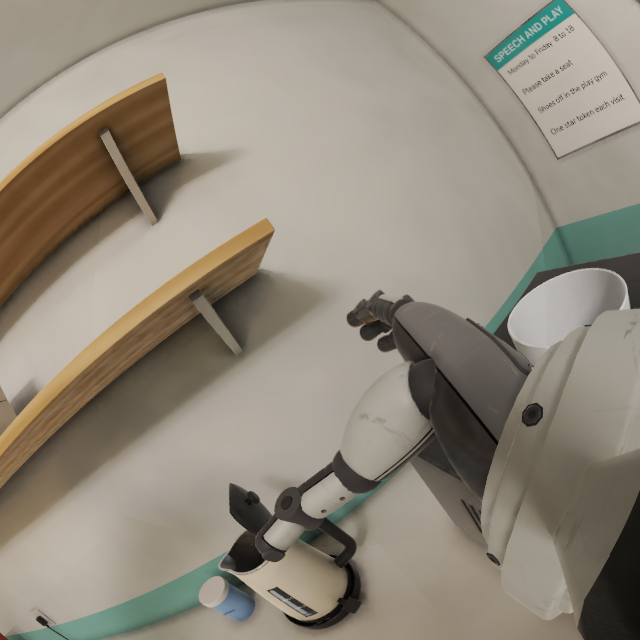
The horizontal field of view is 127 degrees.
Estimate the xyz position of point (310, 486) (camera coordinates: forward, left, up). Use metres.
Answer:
(0.089, 0.003, -0.058)

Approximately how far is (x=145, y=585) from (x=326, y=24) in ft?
6.075

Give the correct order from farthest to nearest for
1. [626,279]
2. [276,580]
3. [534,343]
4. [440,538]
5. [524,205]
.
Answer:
1. [524,205]
2. [440,538]
3. [276,580]
4. [626,279]
5. [534,343]

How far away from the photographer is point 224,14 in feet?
1.801

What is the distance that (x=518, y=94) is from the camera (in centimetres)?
69.5

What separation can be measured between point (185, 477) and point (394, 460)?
592 millimetres

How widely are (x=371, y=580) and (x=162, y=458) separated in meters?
0.480

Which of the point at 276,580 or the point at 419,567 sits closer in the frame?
the point at 276,580

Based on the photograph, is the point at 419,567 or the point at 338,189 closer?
the point at 419,567

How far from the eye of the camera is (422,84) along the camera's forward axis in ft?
2.482

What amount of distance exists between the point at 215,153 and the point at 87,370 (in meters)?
0.519

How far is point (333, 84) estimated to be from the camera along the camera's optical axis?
64.5 cm

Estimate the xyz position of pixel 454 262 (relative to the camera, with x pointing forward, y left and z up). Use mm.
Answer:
(721, -367, 157)

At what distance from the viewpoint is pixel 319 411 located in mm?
589

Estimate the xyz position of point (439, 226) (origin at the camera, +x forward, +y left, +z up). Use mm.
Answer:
(712, -325, 254)

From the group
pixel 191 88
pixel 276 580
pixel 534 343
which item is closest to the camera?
pixel 534 343

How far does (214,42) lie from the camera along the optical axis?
1.776ft

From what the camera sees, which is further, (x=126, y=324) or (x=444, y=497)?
(x=444, y=497)

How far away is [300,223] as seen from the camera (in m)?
0.596

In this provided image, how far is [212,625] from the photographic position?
1.249ft

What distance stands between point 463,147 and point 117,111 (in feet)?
3.215

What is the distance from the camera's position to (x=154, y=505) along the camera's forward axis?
467 millimetres

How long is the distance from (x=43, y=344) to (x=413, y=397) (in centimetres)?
70.3
